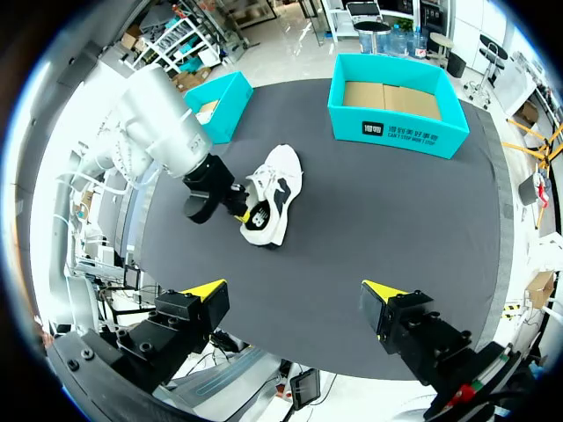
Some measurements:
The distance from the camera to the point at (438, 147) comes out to fourteen inches.
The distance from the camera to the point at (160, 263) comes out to twenty-five inches.
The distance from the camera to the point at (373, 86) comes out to twenty inches.
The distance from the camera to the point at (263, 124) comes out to twenty-four inches.
